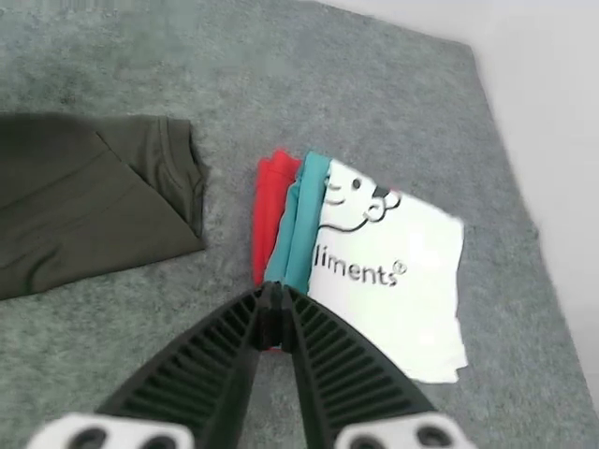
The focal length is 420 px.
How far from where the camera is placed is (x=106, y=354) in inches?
11.42

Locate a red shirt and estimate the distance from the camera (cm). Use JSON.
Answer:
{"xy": [270, 207], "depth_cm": 36.5}

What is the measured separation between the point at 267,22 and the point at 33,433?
43.6 cm

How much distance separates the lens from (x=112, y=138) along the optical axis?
1.153 ft

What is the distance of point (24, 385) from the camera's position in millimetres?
265

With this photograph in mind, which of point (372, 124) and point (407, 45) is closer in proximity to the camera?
point (372, 124)

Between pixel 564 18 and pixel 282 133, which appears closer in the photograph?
pixel 282 133

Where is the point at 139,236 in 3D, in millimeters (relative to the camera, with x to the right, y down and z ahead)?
(-132, 9, 330)

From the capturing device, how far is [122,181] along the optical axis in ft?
1.118

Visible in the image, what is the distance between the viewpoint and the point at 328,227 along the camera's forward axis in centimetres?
35.0

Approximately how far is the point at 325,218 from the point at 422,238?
101 millimetres

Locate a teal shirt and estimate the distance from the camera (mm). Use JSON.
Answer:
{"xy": [301, 220], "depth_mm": 353}

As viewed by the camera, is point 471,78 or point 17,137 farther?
point 471,78

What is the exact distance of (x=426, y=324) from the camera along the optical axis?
14.02 inches

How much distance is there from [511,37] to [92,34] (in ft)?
1.654

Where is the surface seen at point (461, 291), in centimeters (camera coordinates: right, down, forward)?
(15.8, 6.9, 43.8)

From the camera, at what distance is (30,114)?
0.331 m

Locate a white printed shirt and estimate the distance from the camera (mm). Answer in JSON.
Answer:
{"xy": [385, 272], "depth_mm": 359}

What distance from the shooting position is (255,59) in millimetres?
449

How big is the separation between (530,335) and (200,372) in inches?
17.70
